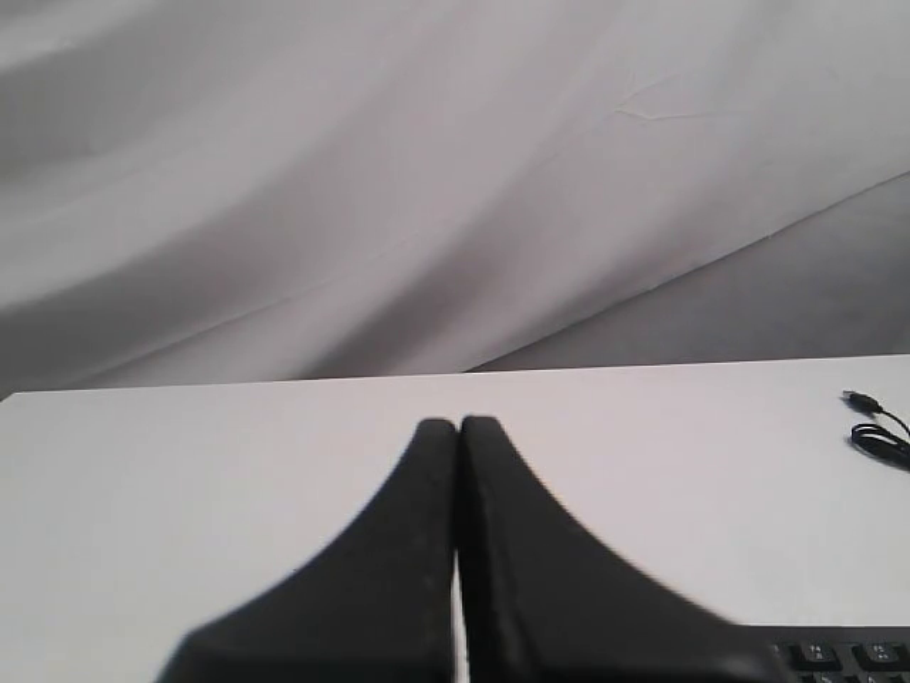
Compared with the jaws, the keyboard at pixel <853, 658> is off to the right.
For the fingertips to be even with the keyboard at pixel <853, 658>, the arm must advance 7.8 cm.
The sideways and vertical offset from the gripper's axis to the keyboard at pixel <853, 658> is 13.2 cm right and 11.9 cm down.
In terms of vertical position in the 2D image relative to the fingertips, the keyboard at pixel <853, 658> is further down.
